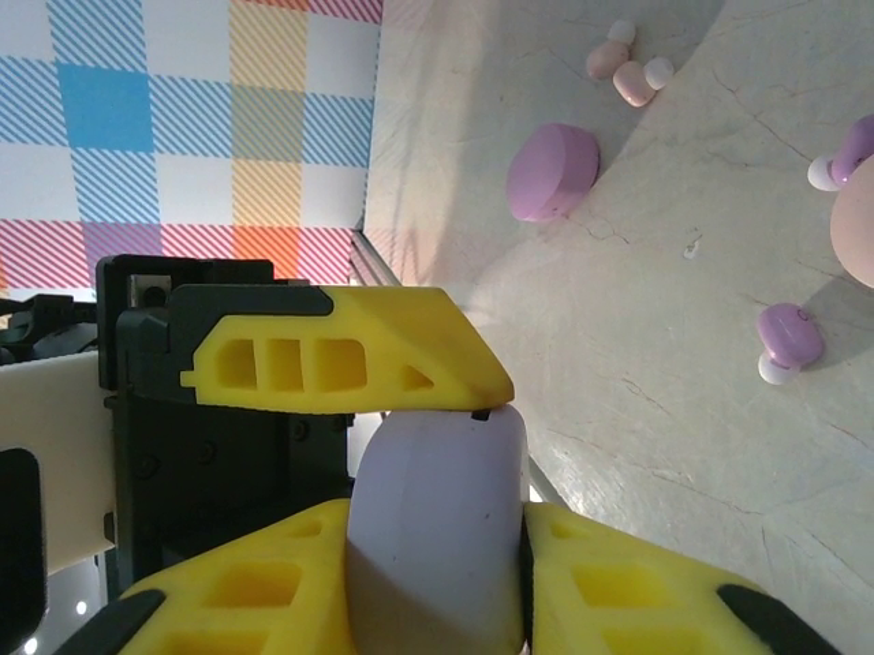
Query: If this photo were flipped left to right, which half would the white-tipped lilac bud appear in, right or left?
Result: Left
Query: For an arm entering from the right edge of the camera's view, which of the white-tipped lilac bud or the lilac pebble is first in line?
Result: The white-tipped lilac bud
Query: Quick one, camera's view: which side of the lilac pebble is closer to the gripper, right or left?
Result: Left
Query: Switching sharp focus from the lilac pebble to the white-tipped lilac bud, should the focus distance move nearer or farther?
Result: Nearer
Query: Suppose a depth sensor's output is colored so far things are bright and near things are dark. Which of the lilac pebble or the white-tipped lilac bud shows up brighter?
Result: The lilac pebble
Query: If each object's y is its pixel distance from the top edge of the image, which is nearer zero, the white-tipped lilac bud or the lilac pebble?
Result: The lilac pebble
